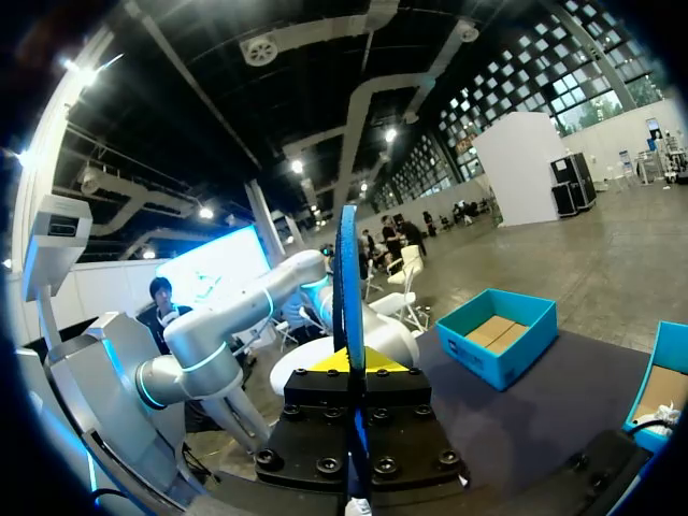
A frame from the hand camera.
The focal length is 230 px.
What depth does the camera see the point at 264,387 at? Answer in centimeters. 266.3 cm
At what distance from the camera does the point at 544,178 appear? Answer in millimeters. 3718 mm
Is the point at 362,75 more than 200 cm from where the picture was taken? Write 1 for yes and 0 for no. 1
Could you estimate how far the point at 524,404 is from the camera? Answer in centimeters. 38.7 cm
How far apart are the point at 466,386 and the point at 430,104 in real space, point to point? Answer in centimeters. 742.7 cm
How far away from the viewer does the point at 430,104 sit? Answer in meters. 5.451 m
